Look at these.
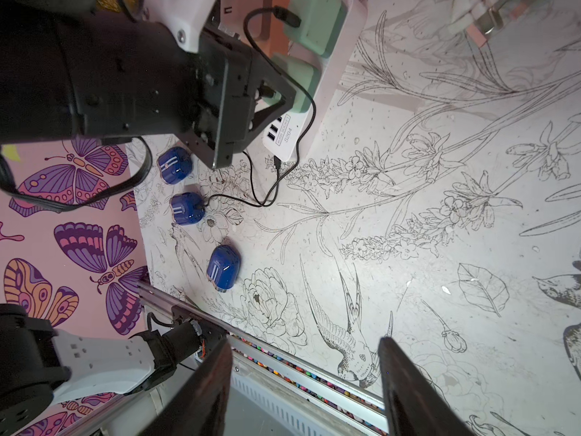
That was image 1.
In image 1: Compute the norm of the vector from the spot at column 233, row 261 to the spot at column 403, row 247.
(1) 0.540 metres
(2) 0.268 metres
(2)
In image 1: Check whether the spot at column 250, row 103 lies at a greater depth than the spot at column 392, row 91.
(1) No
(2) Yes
(1)
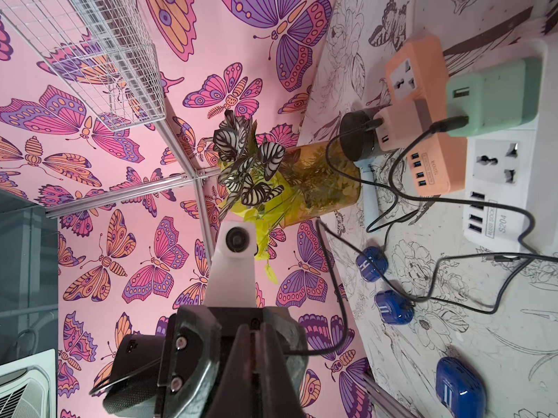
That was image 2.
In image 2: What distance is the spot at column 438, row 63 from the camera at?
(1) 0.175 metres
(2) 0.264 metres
(2)
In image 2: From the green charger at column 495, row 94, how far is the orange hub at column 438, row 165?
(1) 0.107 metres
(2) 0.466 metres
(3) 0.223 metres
(1)
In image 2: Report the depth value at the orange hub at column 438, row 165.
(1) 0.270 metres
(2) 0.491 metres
(1)
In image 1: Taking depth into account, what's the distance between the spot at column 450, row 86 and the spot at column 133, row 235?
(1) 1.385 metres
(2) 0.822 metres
(2)
